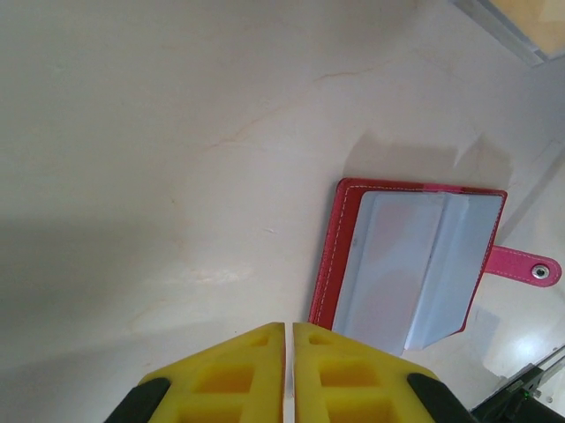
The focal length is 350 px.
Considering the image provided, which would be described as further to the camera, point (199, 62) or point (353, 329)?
point (353, 329)

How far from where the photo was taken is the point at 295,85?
0.370 ft

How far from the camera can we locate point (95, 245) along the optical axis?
0.300 feet

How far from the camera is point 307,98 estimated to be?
0.12 meters

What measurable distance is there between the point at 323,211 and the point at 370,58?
0.06 meters

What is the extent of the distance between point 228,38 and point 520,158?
22.6 cm

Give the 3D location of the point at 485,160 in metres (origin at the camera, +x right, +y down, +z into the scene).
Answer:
(0.121, -0.030, 0.206)

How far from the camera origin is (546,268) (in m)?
0.23

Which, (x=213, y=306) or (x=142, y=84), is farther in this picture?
(x=213, y=306)

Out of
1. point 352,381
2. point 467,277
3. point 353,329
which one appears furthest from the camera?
point 467,277

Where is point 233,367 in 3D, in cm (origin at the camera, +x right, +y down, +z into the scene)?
(-1.0, 3.3, 7.2)

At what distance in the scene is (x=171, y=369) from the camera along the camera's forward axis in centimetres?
6.7

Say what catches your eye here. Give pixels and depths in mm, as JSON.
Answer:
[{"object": "open card holder", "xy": [415, 265], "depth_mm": 177}]

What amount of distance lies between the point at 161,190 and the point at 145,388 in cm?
5.3

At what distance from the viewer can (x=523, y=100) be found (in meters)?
0.21

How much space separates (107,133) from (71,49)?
19mm

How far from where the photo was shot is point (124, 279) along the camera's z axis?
99 millimetres

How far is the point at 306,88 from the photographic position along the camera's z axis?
11.6cm
